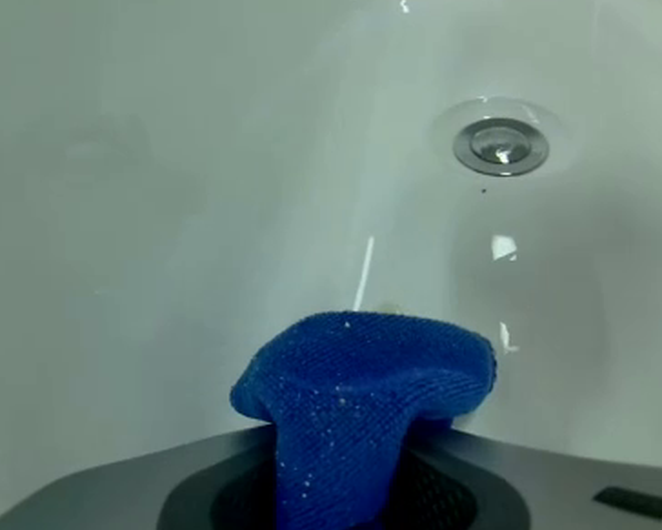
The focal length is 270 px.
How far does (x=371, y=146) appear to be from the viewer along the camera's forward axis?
0.199m

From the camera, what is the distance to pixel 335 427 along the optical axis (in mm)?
62

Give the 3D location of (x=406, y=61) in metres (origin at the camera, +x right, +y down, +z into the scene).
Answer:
(0.077, -0.213, 0.248)

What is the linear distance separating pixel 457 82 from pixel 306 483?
300 millimetres

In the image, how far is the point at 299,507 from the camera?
2.14 inches

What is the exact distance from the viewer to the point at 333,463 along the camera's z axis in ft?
0.190

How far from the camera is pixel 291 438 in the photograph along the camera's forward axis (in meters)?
0.063

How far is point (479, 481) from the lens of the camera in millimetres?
47

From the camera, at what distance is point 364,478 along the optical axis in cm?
5.7

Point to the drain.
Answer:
(499,148)

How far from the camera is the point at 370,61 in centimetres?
23.3

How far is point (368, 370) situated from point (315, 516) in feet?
0.134

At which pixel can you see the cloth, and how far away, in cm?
(368, 368), 6.9 cm

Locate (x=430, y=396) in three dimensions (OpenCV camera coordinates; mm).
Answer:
(27, 36, 68)
